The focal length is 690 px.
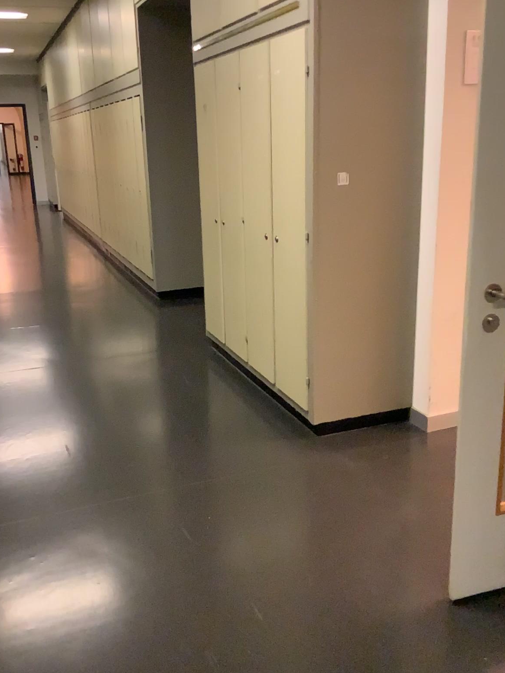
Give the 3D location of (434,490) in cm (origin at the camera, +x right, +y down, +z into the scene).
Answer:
(74, 62, 281)

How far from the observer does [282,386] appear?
3.55m

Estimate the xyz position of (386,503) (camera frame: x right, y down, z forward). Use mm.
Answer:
(521, 649, 2717)

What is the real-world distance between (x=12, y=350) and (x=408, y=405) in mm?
2738

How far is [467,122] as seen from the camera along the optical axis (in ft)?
9.76

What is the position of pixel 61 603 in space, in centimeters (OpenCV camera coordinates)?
(-60, 84, 217)

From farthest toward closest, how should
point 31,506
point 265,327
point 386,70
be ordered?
point 265,327
point 386,70
point 31,506

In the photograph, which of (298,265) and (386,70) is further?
(298,265)

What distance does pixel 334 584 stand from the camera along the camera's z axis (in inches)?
88.3

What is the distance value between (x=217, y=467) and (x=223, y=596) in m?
0.89

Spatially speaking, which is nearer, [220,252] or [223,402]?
[223,402]

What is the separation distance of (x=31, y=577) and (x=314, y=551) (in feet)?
3.14

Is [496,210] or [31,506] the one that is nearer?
[496,210]

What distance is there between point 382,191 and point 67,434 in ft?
6.25

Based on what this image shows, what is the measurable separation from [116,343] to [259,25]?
2.42 m

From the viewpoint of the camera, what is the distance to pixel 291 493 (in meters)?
2.81

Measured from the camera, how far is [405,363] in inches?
133

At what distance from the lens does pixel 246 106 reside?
11.5ft

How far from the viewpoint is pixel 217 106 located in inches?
157

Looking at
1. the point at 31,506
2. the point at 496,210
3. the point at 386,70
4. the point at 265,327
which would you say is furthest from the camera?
the point at 265,327

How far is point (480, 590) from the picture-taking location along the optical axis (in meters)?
2.16

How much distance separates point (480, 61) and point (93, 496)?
2108mm

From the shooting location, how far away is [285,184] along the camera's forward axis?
3.19 meters
